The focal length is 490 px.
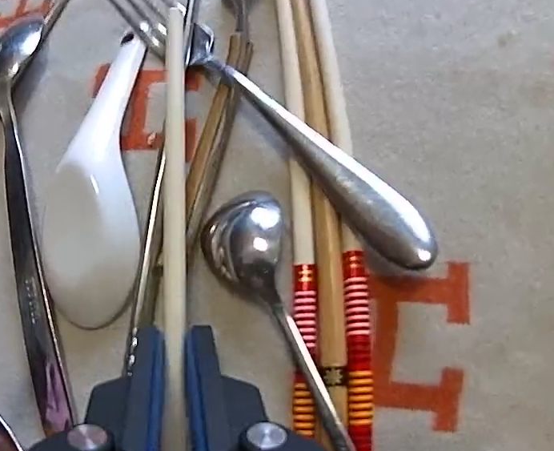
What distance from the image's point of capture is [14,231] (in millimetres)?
162

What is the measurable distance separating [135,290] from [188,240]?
0.075 feet

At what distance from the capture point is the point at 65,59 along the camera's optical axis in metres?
0.192

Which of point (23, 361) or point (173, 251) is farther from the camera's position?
point (23, 361)

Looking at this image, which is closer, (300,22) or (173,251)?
(173,251)

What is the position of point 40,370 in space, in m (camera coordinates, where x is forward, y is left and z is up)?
(0.145, 0.077, -0.050)

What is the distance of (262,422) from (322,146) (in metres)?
0.082

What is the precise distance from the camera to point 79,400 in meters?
0.142

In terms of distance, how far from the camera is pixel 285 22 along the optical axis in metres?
0.164

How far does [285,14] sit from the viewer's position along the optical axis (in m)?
0.165

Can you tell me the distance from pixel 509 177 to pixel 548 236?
21 millimetres

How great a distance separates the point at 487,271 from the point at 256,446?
0.269 ft

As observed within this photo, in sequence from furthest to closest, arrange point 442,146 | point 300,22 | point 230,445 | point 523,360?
point 300,22, point 442,146, point 523,360, point 230,445

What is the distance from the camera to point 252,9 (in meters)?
0.174

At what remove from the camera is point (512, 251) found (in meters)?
0.127

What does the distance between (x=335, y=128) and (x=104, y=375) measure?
0.105 meters

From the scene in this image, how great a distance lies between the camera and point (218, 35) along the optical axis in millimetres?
175

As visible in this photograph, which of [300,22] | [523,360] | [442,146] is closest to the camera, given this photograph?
[523,360]

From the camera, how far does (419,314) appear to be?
129 mm

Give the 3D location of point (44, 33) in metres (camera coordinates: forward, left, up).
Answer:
(0.196, 0.105, 0.090)

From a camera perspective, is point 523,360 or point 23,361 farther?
point 23,361

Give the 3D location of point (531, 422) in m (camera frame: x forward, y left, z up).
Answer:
(0.112, -0.071, -0.051)

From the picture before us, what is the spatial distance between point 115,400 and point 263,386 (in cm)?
5.1
